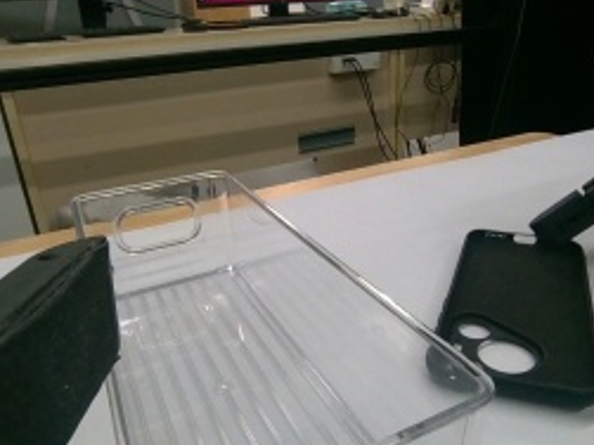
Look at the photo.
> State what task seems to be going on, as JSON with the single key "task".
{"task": "handling a phone case, probably to place it in the transparent bin"}
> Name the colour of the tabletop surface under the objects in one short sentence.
The tabletop surface is white.
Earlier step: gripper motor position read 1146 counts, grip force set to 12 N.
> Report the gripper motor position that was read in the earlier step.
1146 counts
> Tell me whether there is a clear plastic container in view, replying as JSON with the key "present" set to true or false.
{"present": true}
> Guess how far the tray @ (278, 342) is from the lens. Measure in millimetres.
290 millimeters
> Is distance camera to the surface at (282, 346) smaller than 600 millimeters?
yep
